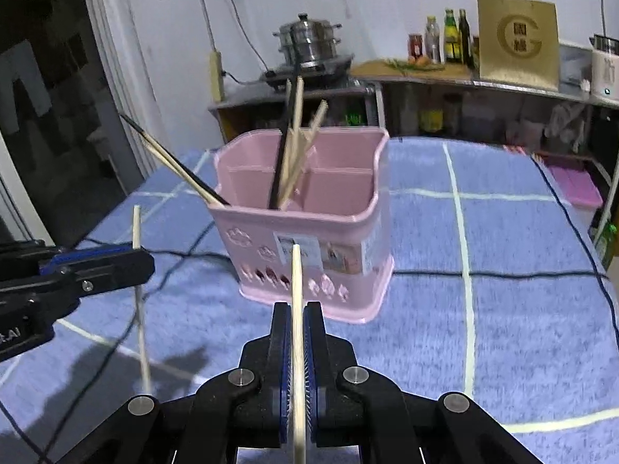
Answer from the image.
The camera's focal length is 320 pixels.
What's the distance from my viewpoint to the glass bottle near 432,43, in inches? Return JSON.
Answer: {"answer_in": 46}
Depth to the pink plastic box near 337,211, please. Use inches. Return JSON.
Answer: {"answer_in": 11}
